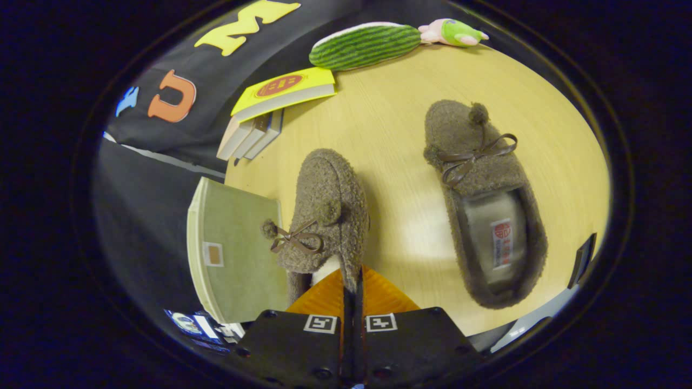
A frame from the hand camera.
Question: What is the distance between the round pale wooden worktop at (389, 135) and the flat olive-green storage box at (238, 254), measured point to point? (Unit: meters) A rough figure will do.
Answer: About 0.32 m apart.

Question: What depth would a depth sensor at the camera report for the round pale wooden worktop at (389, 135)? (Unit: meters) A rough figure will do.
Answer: 0.25 m, roughly.

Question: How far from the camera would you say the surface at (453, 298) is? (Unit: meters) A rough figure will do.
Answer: It's 0.15 m away.

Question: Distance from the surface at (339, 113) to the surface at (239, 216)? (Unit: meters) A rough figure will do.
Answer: Roughly 0.30 m.

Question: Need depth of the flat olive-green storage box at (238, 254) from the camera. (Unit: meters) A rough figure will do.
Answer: About 0.22 m.

